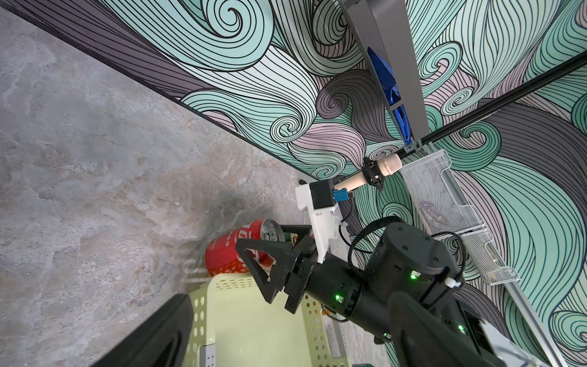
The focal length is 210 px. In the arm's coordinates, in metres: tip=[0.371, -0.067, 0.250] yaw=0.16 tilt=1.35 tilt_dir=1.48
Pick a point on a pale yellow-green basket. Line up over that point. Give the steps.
Pale yellow-green basket: pixel (251, 334)
Spot straight below the gripper: (114, 357)
Offset right in the image: about 0.179 m
Offset up in the image: about 0.044 m
Image right, in the arm's axes = (cos(yaw), sin(yaw)) = (cos(0.16), sin(0.16)) = (0.987, 0.159)
Image up, in the arm's axes = (-sin(yaw), cos(yaw)) = (-0.159, 0.987)
Move = offset right * image right + offset up * image up = 0.179 * (0.987, 0.159) + 0.044 * (-0.159, 0.987) = (0.170, 0.072) m
New position = tip + move = (0.371, -0.067) + (0.170, 0.072) = (0.541, 0.005) m
Length of the move = sqrt(0.170^2 + 0.072^2) = 0.185 m
Lined up before the move (within 0.02 m)? 0.185 >= 0.02, so no
